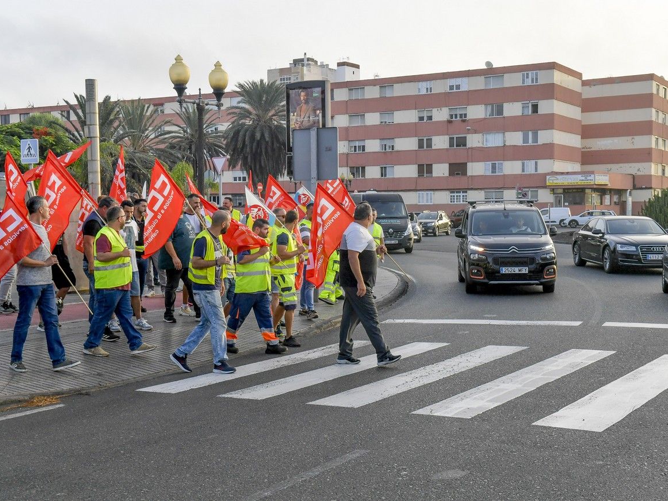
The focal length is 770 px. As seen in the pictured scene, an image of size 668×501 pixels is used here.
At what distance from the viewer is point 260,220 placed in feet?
30.9

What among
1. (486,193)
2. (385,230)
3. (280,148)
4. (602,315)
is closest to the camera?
(602,315)

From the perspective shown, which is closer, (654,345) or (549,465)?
(549,465)

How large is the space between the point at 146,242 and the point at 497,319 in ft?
17.7

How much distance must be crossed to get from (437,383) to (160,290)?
934 cm

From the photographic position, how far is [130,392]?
25.0 ft

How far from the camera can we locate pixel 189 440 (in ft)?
18.7

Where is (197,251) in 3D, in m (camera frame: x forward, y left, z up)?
(8.42, 1.48, -0.01)

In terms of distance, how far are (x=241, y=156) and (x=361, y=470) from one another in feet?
164

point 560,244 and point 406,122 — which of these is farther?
point 406,122

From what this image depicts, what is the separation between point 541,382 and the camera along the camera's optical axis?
7.44 meters

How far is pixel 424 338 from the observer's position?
10371 millimetres

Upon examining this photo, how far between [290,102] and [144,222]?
4628mm

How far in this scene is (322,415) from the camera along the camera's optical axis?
20.9 ft

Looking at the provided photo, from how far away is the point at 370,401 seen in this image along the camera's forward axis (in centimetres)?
682

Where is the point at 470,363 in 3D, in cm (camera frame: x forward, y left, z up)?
(855, -151, -125)

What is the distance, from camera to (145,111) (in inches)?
2026

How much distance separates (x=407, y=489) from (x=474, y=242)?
11.4m

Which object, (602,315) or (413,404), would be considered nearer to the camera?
(413,404)

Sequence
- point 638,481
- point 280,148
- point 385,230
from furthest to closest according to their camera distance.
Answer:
point 280,148 → point 385,230 → point 638,481

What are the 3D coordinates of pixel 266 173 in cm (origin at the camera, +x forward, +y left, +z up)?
(5411, 471, 541)

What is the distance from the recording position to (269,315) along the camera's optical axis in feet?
30.7

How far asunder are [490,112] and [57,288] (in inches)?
2482
